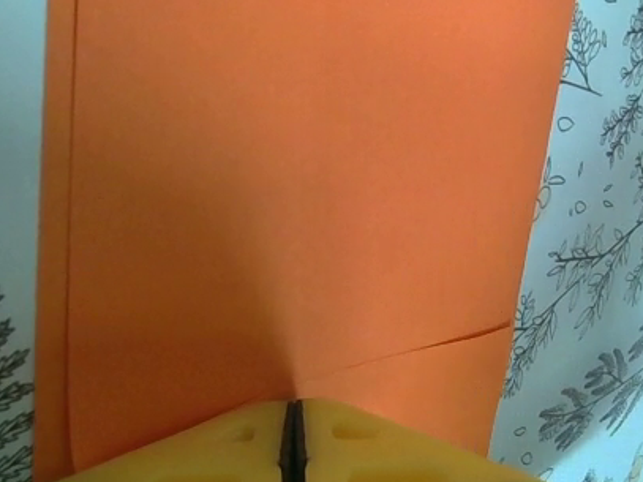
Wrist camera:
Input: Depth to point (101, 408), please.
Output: 74 mm
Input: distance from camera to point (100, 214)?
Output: 66 mm
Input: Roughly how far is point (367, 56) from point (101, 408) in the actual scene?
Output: 58 mm
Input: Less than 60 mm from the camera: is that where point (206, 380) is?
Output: No
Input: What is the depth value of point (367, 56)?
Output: 86 mm
